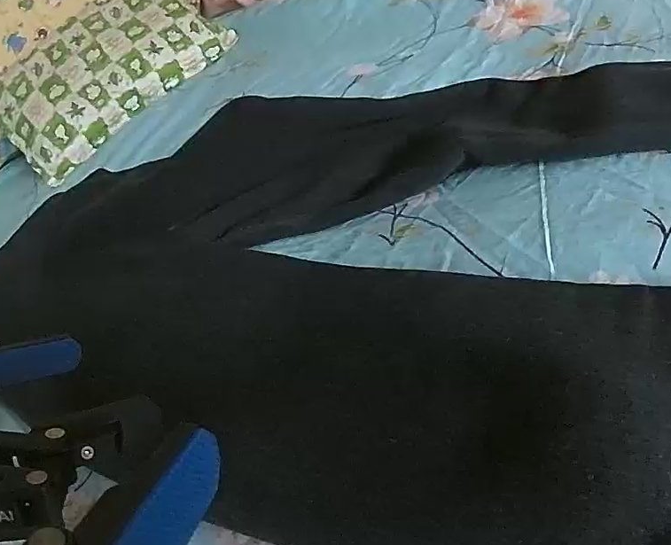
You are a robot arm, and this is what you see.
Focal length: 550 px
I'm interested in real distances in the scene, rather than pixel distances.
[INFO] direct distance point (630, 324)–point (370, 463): 10.0 centimeters
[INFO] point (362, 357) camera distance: 21.4 centimeters
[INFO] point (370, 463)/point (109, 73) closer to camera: Point (370, 463)
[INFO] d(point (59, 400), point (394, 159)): 26.3 centimeters
